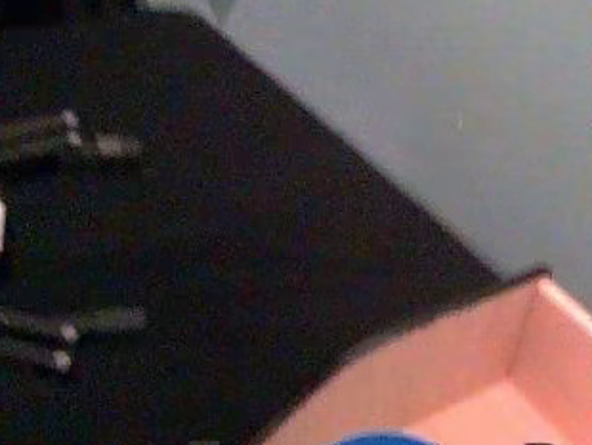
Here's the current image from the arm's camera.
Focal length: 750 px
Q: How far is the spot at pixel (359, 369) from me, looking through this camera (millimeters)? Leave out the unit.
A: 241
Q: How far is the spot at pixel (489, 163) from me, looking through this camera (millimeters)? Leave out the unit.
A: 456
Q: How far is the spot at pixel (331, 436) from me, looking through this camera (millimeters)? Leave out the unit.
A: 256
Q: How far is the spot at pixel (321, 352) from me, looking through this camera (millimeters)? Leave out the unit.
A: 420
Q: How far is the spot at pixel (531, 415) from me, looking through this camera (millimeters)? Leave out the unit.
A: 284
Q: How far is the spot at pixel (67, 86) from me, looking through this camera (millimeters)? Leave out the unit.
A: 642
